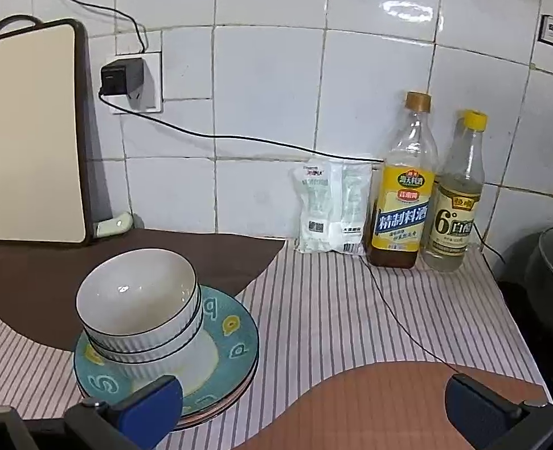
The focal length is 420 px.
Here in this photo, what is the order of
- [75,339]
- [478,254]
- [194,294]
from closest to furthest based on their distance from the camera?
[194,294] < [75,339] < [478,254]

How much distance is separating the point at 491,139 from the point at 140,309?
0.542 metres

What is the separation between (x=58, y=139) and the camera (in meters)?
0.594

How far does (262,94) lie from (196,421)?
17.32 inches

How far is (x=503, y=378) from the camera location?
43.4 cm

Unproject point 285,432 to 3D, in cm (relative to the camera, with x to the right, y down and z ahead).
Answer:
(0.6, 20.1, 37.8)

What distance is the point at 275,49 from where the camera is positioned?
1.829ft

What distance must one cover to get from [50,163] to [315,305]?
1.538ft

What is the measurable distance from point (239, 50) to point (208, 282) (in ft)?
1.079

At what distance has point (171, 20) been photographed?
543mm

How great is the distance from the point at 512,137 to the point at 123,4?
0.615 meters

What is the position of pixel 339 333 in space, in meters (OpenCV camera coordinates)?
(0.076, 0.133, 0.503)

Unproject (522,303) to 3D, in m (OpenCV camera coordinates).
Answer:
(0.369, 0.110, 0.551)

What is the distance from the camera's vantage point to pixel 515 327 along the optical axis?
513 mm

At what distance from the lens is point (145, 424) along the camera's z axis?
0.345ft

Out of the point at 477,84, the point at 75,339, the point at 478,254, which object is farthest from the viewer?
the point at 478,254

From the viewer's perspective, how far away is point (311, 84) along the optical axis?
0.578 meters

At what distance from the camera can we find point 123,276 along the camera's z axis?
408mm

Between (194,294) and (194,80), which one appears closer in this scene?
(194,294)

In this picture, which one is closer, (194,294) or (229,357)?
(194,294)

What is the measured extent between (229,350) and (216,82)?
37.2 cm

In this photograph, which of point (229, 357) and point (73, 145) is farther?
point (73, 145)

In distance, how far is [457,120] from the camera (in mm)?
577
